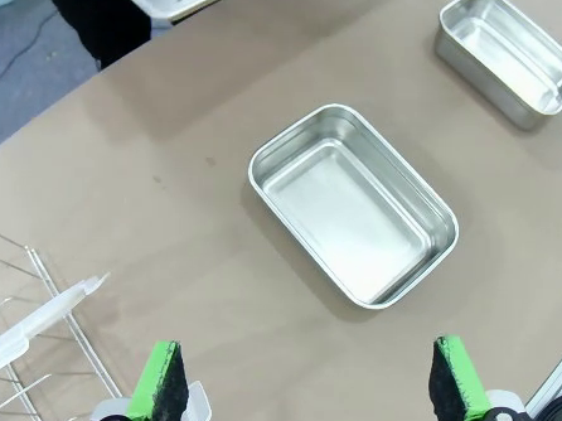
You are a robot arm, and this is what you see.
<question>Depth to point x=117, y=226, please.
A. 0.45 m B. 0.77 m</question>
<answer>A</answer>
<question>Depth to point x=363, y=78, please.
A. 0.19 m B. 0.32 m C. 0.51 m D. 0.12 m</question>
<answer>C</answer>
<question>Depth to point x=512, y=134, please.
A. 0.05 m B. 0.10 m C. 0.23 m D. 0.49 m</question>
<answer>D</answer>
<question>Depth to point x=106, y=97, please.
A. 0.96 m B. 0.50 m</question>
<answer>B</answer>
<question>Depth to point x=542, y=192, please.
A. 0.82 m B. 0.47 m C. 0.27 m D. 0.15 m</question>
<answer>B</answer>
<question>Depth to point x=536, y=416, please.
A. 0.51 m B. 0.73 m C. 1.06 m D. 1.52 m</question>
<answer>A</answer>
